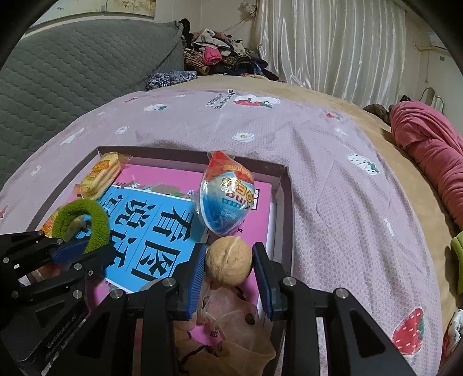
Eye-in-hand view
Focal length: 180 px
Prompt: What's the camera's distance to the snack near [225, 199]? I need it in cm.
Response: Somewhere near 14.2 centimeters.

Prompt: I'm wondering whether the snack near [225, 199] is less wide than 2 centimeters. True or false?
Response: False.

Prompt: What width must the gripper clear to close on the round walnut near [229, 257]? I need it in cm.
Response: Somewhere near 2.9 centimeters.

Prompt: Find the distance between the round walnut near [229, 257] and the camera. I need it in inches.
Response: 4.1 inches, roughly.

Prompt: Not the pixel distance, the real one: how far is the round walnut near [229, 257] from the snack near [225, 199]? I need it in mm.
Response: Looks like 52 millimeters.

